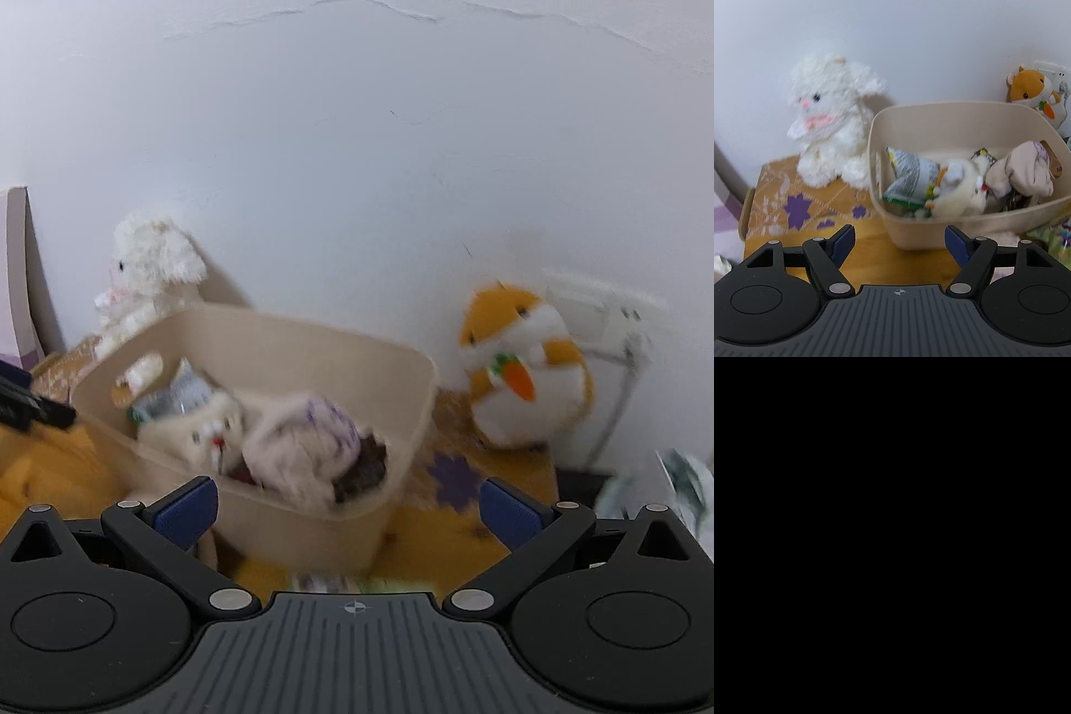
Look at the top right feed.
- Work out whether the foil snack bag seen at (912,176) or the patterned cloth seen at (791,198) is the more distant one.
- the patterned cloth
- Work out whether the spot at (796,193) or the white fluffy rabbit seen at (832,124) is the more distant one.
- the spot at (796,193)
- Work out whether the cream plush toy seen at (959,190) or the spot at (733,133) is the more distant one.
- the spot at (733,133)
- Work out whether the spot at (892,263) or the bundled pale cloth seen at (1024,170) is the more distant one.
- the spot at (892,263)
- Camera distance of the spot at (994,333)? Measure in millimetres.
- 38 millimetres
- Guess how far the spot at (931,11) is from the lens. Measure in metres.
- 0.270 metres
